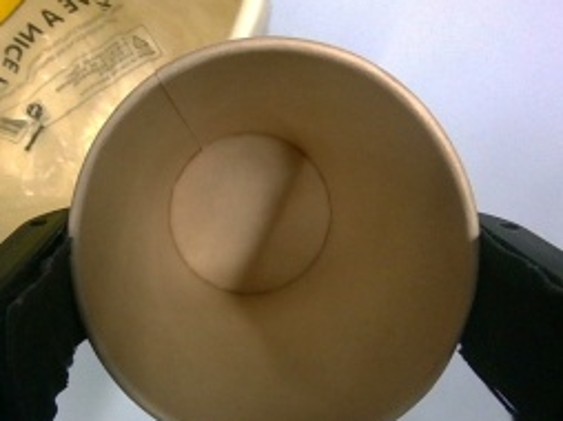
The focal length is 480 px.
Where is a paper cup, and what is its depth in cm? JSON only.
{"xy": [273, 244], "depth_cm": 16.3}
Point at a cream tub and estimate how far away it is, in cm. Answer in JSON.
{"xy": [29, 89], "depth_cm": 31.7}
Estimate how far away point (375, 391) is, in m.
0.093
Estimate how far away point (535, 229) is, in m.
0.315
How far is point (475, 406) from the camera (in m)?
0.318
